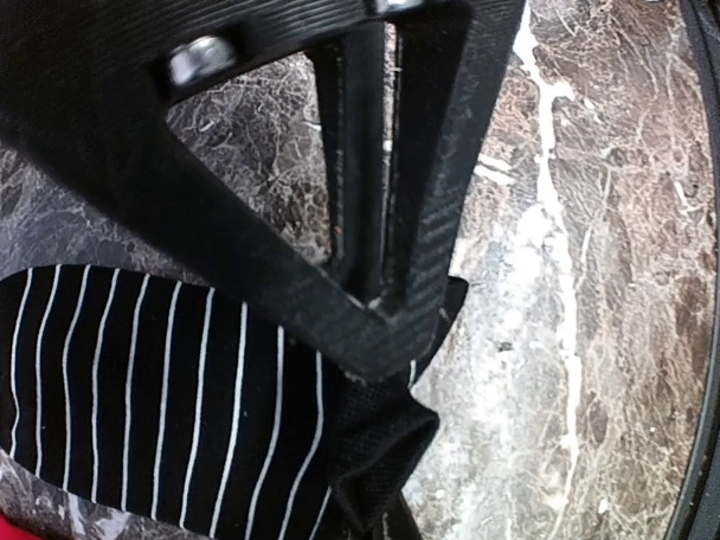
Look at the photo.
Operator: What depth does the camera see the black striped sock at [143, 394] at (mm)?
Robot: 107 millimeters
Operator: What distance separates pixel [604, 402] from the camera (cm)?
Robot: 11.8 centimeters
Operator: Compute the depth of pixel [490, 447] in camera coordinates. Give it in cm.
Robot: 11.3 centimeters
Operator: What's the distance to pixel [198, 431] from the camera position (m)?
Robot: 0.106 meters
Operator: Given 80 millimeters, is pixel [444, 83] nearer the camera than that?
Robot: yes
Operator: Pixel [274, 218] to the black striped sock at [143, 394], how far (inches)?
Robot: 2.7 inches
